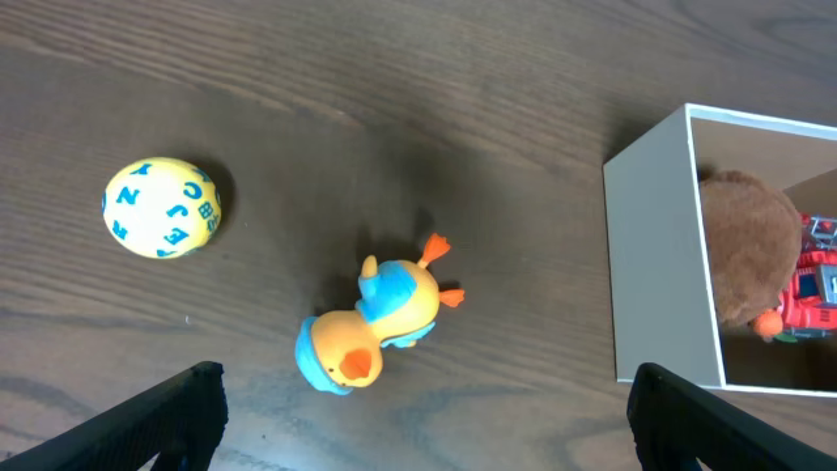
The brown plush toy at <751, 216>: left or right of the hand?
right
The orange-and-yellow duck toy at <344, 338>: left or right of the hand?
left
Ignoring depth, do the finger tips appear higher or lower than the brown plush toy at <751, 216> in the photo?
lower
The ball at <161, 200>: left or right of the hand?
left
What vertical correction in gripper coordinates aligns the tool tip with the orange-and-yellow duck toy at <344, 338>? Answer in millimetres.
down by 96 millimetres
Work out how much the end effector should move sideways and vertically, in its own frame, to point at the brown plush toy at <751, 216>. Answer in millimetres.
right by 230 millimetres / down by 45 millimetres
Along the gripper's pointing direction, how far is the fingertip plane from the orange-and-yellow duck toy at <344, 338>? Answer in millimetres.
133 millimetres
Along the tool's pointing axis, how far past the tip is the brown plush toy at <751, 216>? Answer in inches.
7.9 inches
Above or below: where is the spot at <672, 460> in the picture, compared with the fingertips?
below
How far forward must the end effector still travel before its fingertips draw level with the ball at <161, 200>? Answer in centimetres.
16.1 centimetres
